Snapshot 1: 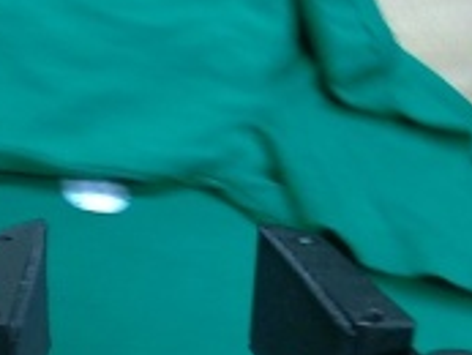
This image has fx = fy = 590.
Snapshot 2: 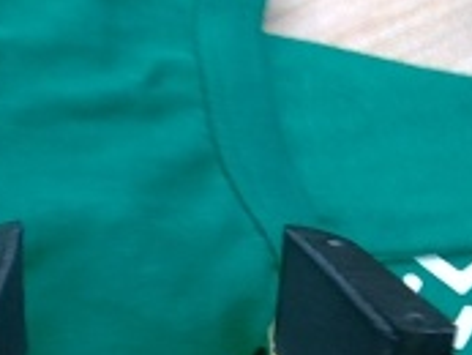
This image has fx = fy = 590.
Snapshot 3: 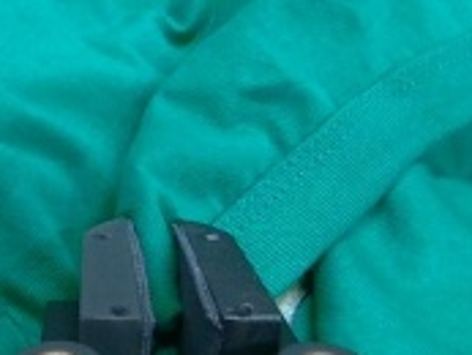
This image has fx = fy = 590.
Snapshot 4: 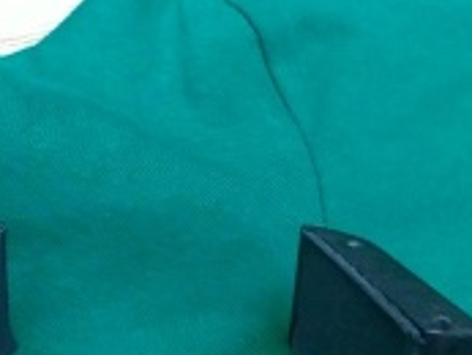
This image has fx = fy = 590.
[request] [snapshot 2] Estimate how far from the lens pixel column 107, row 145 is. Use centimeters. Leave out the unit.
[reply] 16.3
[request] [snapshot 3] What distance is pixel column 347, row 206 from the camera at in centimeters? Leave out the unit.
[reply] 13.8
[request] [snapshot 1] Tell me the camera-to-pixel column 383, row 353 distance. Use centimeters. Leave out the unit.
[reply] 7.4
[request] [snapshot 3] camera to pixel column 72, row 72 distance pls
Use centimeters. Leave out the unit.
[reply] 13.6
